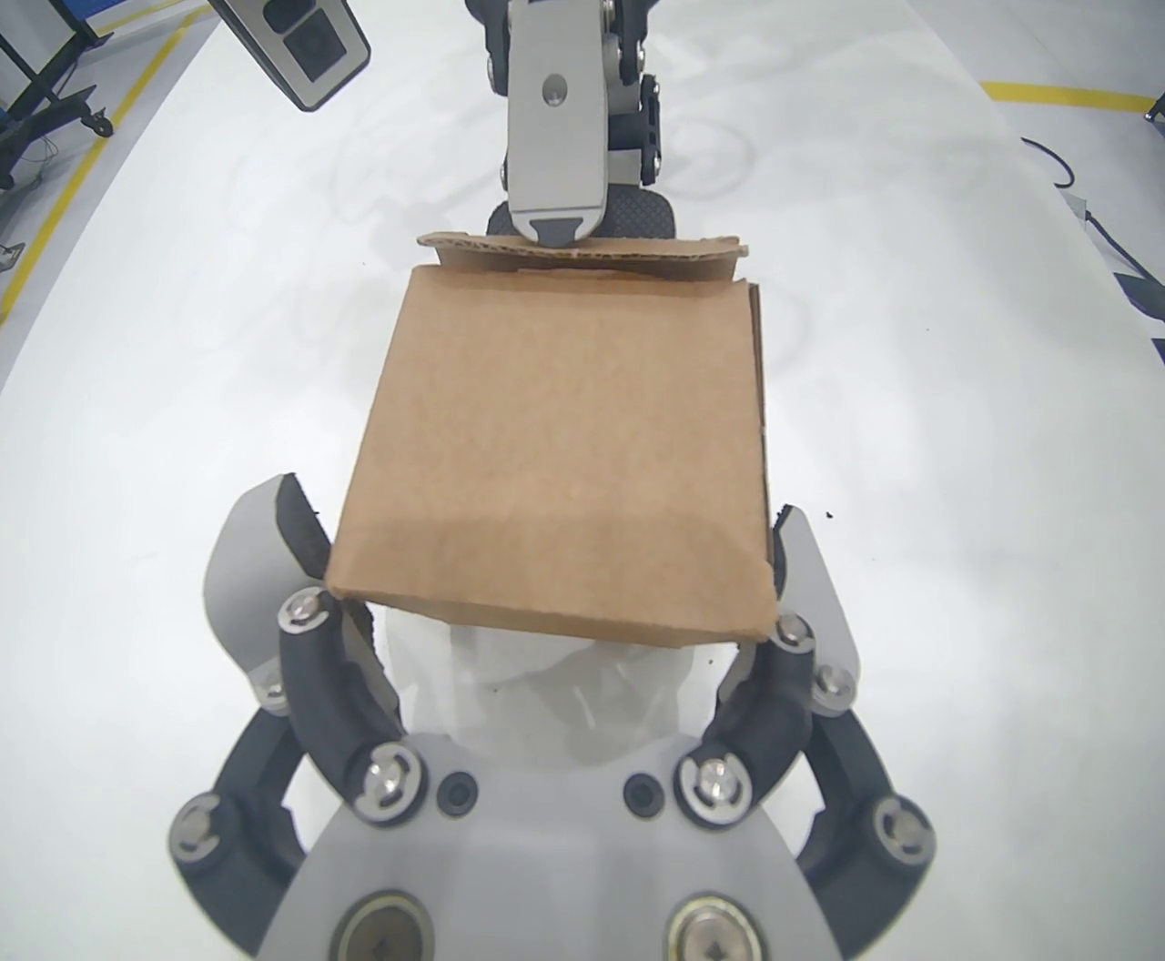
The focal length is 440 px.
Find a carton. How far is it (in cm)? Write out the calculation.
Pixel: (565, 440)
Edge pixels: (364, 436), (764, 442)
Apparent size = √((764 - 364)² + (442 - 436)²) = 400 px
True size ≈ 7.8 cm
Depth = focal length · true size / apparent size = 440 · 7.8 / 400 = 8.6 cm
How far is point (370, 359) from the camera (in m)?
0.197
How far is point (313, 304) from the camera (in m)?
0.212
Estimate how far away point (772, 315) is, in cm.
19.2
